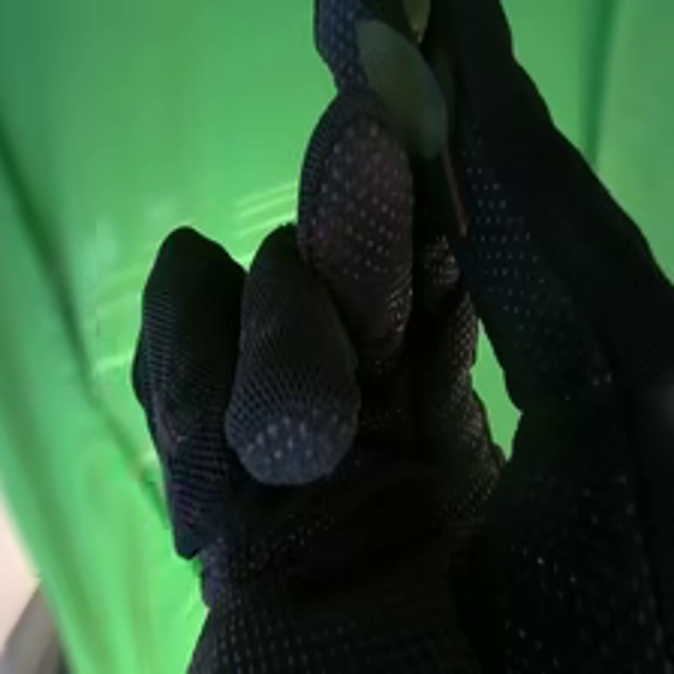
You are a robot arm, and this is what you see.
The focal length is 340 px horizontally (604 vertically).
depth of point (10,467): 80.0 centimeters
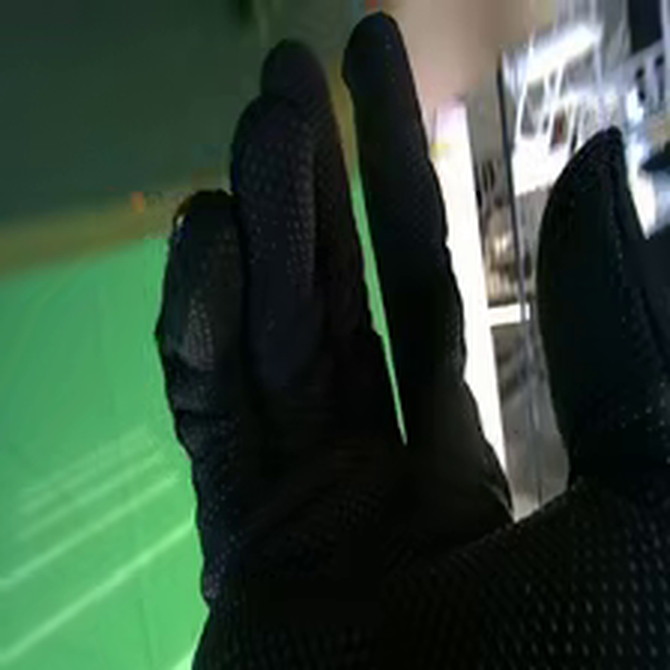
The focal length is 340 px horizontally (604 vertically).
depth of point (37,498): 64.9 centimeters
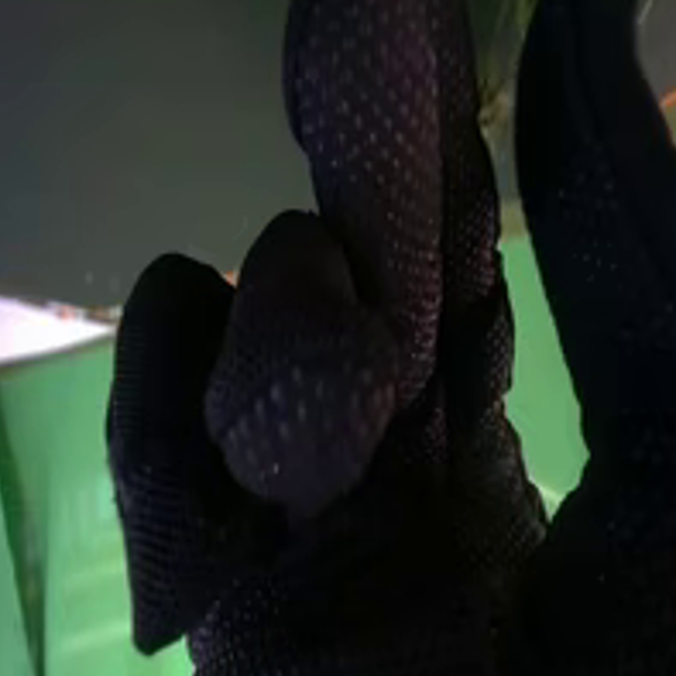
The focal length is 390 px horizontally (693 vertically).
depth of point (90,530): 81.8 centimeters
